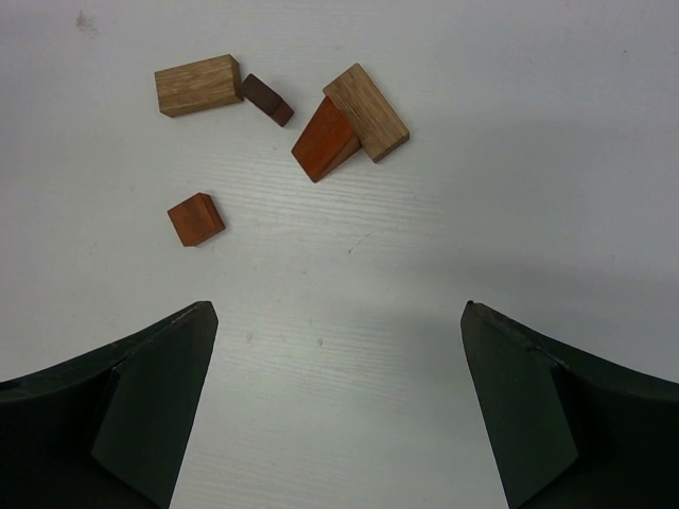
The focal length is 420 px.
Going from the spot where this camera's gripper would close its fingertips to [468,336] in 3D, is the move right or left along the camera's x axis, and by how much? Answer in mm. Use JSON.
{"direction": "right", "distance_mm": 44}

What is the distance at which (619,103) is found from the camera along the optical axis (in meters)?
0.259

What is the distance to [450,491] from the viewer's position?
0.931 feet

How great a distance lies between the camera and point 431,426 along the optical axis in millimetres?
284

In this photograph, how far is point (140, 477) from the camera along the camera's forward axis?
0.094 metres

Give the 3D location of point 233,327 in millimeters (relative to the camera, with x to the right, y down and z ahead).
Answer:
(-74, 54, 305)

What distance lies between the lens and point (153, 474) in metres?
0.101

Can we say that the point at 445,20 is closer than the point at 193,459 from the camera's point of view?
Yes

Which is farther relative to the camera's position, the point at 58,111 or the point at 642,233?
the point at 58,111

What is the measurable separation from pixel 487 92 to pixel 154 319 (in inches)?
11.28

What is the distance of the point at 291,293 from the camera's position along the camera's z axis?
0.297 meters

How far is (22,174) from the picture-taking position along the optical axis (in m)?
0.330

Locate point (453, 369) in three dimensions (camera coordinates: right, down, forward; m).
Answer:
(0.079, 0.079, 0.281)

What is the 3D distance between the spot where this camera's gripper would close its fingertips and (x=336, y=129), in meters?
0.143

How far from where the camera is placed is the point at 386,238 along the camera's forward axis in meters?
0.285

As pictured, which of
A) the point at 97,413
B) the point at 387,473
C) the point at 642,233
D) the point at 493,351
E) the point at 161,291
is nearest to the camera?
the point at 97,413

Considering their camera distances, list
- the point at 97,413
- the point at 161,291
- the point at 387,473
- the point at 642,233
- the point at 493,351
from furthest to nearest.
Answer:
the point at 161,291 > the point at 387,473 > the point at 642,233 > the point at 493,351 > the point at 97,413

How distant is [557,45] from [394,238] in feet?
0.527

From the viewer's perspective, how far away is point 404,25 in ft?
0.915

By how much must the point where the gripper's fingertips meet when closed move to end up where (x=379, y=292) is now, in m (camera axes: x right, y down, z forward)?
(0.030, 0.006, 0.138)

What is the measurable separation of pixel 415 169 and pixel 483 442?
19.0cm

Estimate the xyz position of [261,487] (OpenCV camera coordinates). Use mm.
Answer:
(-55, 173, 306)

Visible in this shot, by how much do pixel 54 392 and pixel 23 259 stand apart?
0.333m

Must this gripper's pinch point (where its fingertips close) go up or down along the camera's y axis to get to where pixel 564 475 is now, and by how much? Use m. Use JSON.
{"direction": "down", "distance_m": 0.022}

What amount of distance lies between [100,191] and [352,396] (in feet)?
0.803

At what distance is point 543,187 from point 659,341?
0.121m

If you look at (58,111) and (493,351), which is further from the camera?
(58,111)
